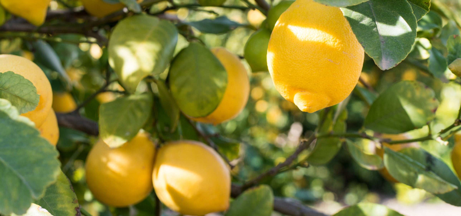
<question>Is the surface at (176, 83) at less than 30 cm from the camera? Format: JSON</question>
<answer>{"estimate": false}</answer>
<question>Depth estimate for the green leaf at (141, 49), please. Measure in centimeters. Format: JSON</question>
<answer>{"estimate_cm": 41.9}</answer>
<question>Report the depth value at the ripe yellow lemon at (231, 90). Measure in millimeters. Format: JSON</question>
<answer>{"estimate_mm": 495}</answer>
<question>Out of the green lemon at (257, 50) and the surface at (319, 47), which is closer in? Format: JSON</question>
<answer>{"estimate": "surface at (319, 47)"}</answer>
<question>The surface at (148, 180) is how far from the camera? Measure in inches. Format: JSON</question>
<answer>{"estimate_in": 19.6}</answer>
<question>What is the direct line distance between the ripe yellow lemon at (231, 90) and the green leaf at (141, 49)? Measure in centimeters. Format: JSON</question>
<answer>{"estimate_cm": 11.4}</answer>
